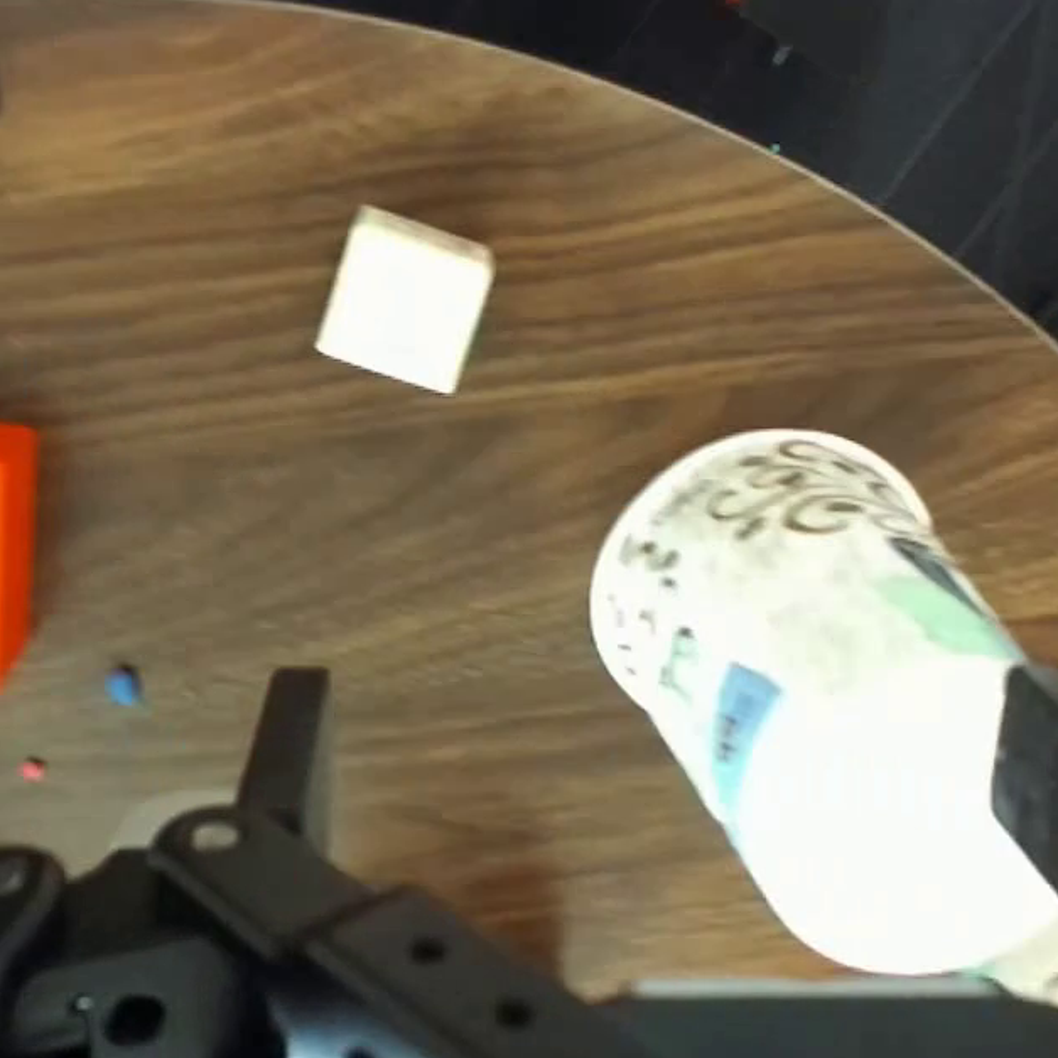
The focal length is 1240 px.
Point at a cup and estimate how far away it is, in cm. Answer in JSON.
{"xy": [800, 636], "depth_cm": 24.0}
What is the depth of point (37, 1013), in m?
0.10
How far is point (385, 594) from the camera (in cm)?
32.3
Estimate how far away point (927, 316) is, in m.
0.30
